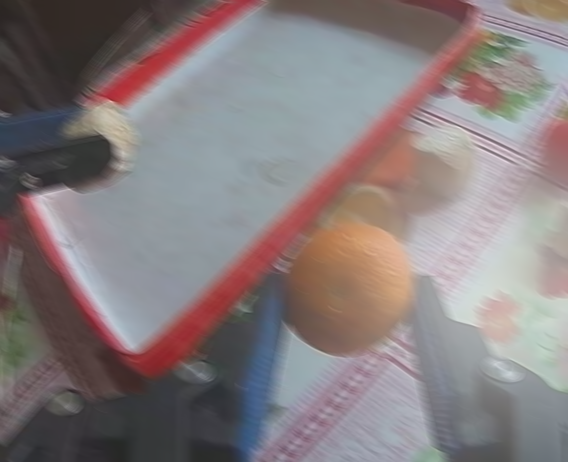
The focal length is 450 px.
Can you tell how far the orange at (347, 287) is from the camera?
0.106 m.
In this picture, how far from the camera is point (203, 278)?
0.231 m.
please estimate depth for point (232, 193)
0.259 m.
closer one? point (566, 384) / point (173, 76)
Point (566, 384).
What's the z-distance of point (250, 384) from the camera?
0.080 m.
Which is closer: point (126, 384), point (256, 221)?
Point (126, 384).
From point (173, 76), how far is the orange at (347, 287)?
0.296 m.
